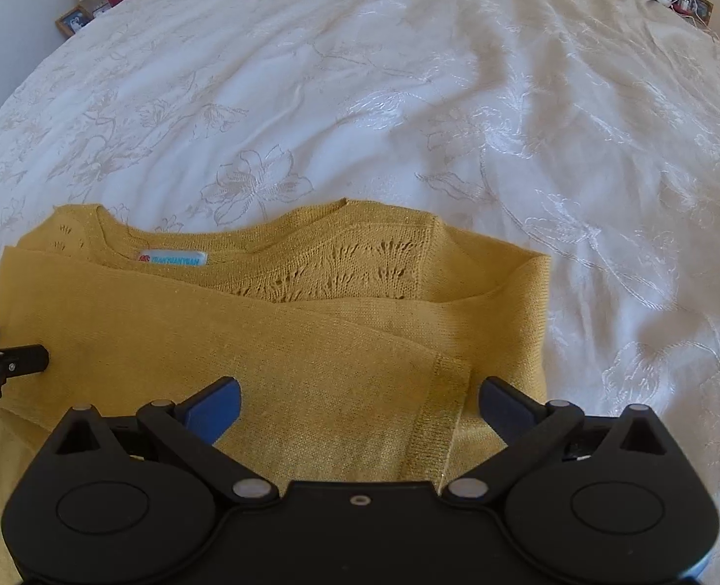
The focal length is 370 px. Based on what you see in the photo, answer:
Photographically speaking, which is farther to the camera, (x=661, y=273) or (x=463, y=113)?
(x=463, y=113)

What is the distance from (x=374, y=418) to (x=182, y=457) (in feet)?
0.315

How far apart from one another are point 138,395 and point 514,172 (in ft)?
0.832

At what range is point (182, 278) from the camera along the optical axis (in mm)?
196

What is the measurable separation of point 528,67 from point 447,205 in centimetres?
21.5

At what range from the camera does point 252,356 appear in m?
0.166

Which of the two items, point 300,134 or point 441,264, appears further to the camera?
point 300,134

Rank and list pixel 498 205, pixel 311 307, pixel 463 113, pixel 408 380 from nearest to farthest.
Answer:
pixel 408 380 → pixel 311 307 → pixel 498 205 → pixel 463 113

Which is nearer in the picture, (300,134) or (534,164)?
(534,164)

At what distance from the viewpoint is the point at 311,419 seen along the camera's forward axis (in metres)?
0.150

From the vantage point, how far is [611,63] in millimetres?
282

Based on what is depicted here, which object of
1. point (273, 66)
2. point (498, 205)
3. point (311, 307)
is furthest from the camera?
point (273, 66)

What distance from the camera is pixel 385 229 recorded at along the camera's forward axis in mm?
191

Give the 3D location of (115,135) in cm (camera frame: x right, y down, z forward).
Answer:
(-24.8, -16.1, 28.7)

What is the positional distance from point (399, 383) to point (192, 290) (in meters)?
0.121

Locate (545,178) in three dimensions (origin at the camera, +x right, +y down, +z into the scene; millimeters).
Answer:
(118, -73, 204)

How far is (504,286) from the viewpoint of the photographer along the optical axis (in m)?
0.167

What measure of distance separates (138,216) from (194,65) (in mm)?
243

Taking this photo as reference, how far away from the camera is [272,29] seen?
0.369 meters

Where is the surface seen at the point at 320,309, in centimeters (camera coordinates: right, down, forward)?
(-1.9, 0.8, 17.3)

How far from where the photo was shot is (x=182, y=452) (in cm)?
6.5

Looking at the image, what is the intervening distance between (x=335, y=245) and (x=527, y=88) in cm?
22.8

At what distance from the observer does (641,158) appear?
0.663 feet
